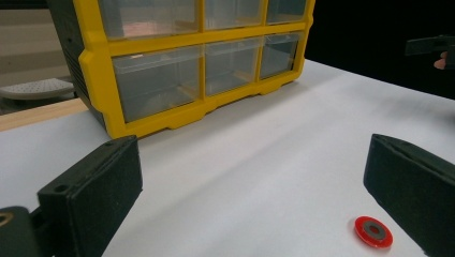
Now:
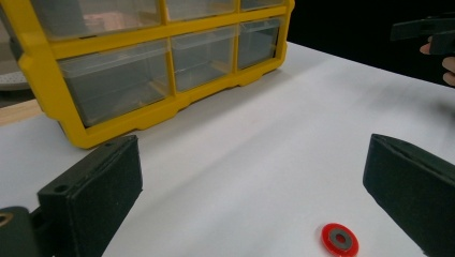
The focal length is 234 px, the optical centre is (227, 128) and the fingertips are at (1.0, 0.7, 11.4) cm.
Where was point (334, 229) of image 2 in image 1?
[367, 221]
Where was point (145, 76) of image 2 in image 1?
[174, 82]
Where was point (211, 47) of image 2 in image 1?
[234, 59]
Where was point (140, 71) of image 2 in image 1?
[169, 76]
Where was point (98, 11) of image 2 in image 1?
[137, 20]
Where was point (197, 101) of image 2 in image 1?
[223, 105]
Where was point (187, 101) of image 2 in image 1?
[214, 105]
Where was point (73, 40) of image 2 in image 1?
[125, 40]
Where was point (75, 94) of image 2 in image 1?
[120, 91]
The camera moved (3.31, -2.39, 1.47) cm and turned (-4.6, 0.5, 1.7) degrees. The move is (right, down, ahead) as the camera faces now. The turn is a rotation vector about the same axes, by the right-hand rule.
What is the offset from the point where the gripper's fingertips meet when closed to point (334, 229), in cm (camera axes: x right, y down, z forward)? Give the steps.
Match in image 1: (367, 221)
Lens distortion: small
With the camera's turn undone = (367, 221) rotated by (4.6, -0.5, -1.7) degrees = (363, 195)
Parallax in y = 195 - 229 = -34 px
Pixels from centre = 195 - 128 = 67 px
Depth = (focal length × move down - pixels from centre × move ahead) / parallax = (234 × (-2.39) - 67 × 1.47) / (-34) = (-559.26 - 98.49) / (-34) = -657.75 / (-34) = 19.3 cm
Right of the camera = (x - centre x) × depth / focal length = (334 - 227) × 19.3 / 234 = 8.8 cm
Down from the camera = (y - centre y) × depth / focal length = (229 - 128) × 19.3 / 234 = 8.3 cm
From the fingertips = (right, down, depth) - fingertips = (8.8, 8.3, 19.3) - (1.0, 0.7, 11.4) = (7.8, 7.6, 7.9) cm
Between the fingers? no
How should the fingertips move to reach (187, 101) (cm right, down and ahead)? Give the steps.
Match in image 1: (214, 105)
Lens distortion: small
With the camera's turn undone = (214, 105) rotated by (4.6, -0.5, -1.7) degrees = (211, 86)
Parallax in x = 211 - 187 = 24 px
Pixels from centre = 211 - 227 = -16 px
Depth = (focal length × move right - pixels from centre × move ahead) / parallax = (234 × 3.31 - (-16) × 1.47) / 24 = (774.54 - (-23.52)) / 24 = 798.06 / 24 = 33.3 cm
Right of the camera = (x - centre x) × depth / focal length = (187 - 227) × 33.3 / 234 = -5.7 cm
Down from the camera = (y - centre y) × depth / focal length = (101 - 128) × 33.3 / 234 = -3.8 cm
From the fingertips = (right, down, depth) - fingertips = (-5.7, -3.8, 33.3) - (1.0, 0.7, 11.4) = (-6.7, -4.5, 21.9) cm
Between the fingers? no
